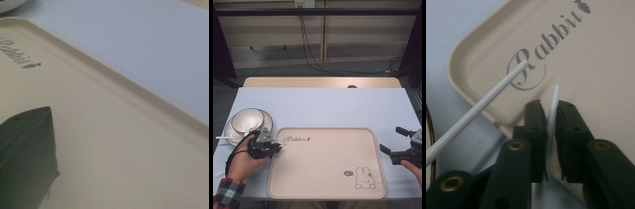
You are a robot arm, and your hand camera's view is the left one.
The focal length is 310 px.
Question: quick check: the tray at x=100, y=135 or the point at x=138, y=181 closer to cam? Return JSON.
Answer: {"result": "point at x=138, y=181"}

Question: What's the depth of the point at x=34, y=127 in this frame, in cm? Return JSON.
Answer: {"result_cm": 8.1}

Question: What's the as-the-crow-flies distance from the tray at x=100, y=135 to the point at x=163, y=52, in cm? Return JSON.
Answer: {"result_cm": 15.7}

